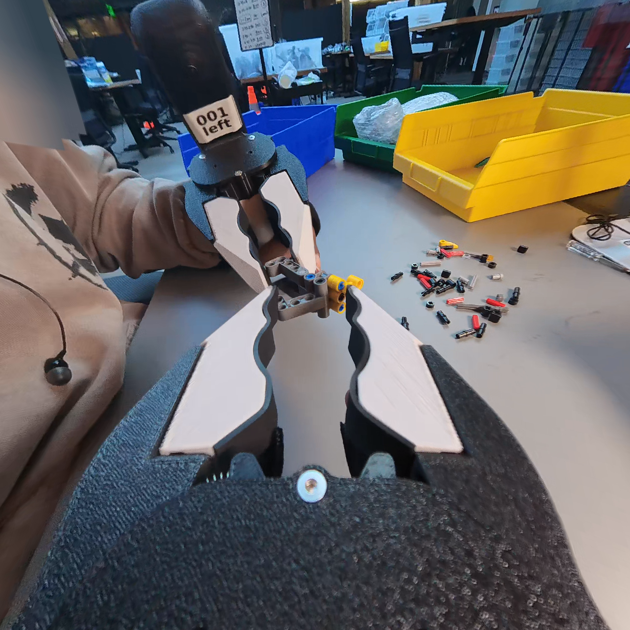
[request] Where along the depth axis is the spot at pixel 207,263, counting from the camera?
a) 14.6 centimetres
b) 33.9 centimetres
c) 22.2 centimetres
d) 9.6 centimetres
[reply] b) 33.9 centimetres
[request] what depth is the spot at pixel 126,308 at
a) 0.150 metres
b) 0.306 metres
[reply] b) 0.306 metres
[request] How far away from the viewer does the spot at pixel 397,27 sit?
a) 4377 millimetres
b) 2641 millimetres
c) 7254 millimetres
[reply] b) 2641 millimetres
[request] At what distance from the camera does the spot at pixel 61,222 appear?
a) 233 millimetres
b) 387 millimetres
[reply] a) 233 millimetres
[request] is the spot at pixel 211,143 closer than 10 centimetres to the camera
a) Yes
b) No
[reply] b) No
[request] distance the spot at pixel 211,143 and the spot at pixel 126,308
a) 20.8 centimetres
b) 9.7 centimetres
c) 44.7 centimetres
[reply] a) 20.8 centimetres
